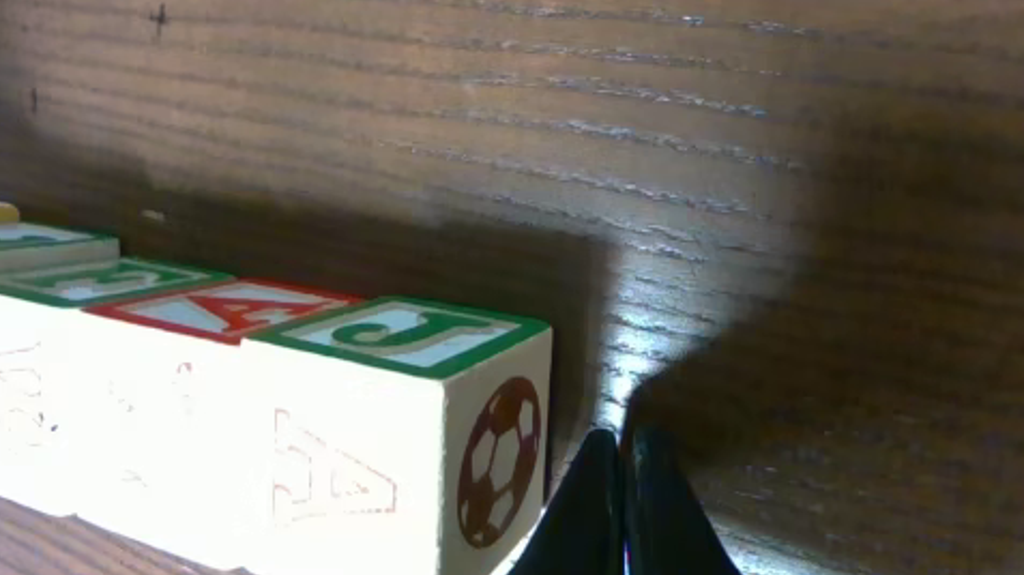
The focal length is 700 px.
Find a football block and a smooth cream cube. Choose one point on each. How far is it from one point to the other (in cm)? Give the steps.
Football block: pixel (406, 380), depth ≈ 7.6 cm
Smooth cream cube: pixel (172, 413), depth ≈ 8.7 cm
Offset across the image ≈ 3.4 cm
Depth offset = 8.7 - 7.6 = 1.1 cm
Straight-line distance = sqrt(offset across the image^2 + depth offset^2) = sqrt(3.4^2 + 1.1^2) = 3.6 cm
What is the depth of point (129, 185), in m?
0.129
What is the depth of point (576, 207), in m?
0.099
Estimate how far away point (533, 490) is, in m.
0.099
